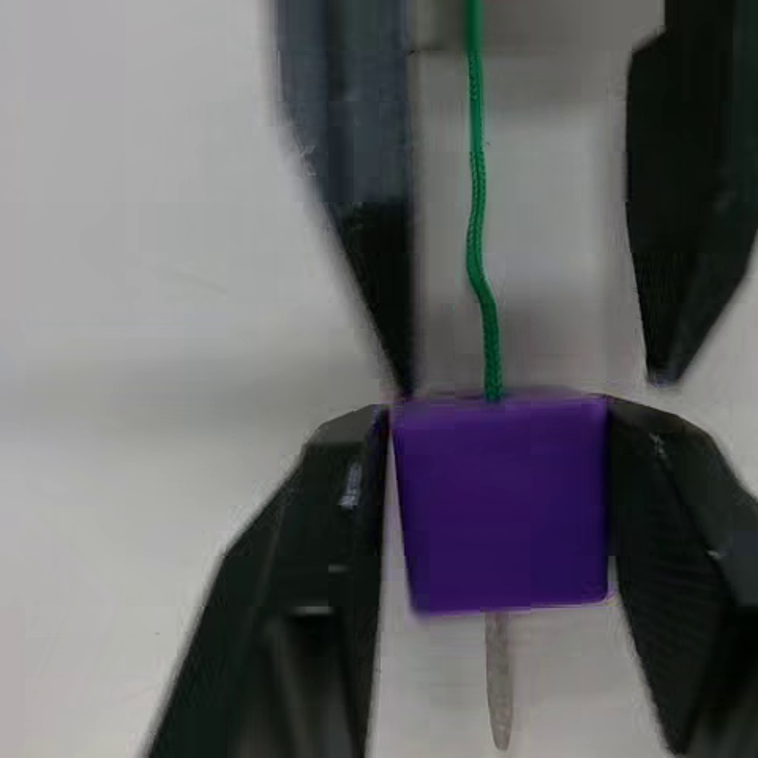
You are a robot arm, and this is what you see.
**Question:** Could you tell me whether the purple block would fit into a gap 7 cm wide?
**Answer:** Yes.

**Question:** Camera distance of the purple block?
**Answer:** That's 8.5 cm.

